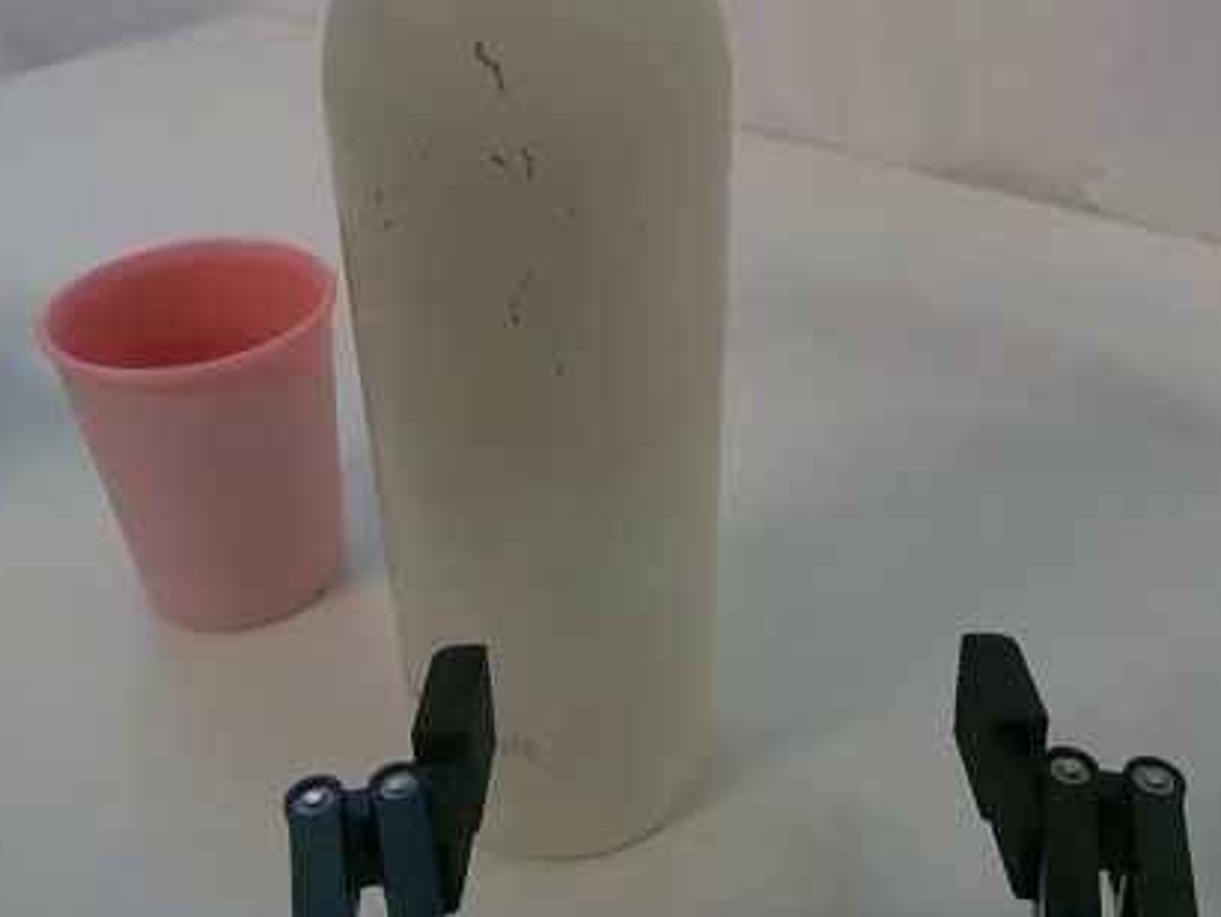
<question>Looking at the picture, what's the actual width of the cup lid? Tell me briefly.</question>
<answer>About 5.6 centimeters, judging by the image.</answer>
<question>Work out how long the cup lid is. Tell me briefly.</question>
<answer>Around 10.0 centimeters long.</answer>
<question>Please compute the straight-line distance between the cup lid at x=201, y=427 and the thermos at x=525, y=284. Tell me briefly.</question>
<answer>Best guess: 12.0 centimeters.</answer>
